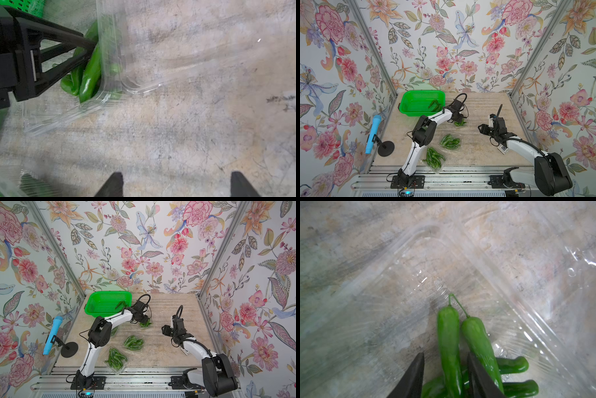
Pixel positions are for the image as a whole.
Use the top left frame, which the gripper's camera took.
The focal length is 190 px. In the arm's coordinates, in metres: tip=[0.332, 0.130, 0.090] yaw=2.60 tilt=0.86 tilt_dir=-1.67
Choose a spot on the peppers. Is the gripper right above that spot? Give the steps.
Peppers: pixel (89, 72)
Spot straight below the gripper: (220, 166)
Error right in the picture ≈ -0.135 m
Error up in the picture ≈ 0.088 m
Picture right, in the arm's axes = (cos(yaw), sin(yaw)) = (cos(2.60), sin(2.60)) = (-0.857, 0.516)
Picture up, in the arm's axes = (-sin(yaw), cos(yaw)) = (-0.516, -0.857)
Move = error right · picture right + error up · picture up = -0.135 · (-0.857, 0.516) + 0.088 · (-0.516, -0.857) = (0.070, -0.145) m
Target = tip + move = (0.332, 0.130) + (0.070, -0.145) = (0.402, -0.015) m
Length of the move = √(0.070² + (-0.145)²) = 0.161 m
Lined up (within 0.02 m)? 0.161 ≥ 0.02, so no
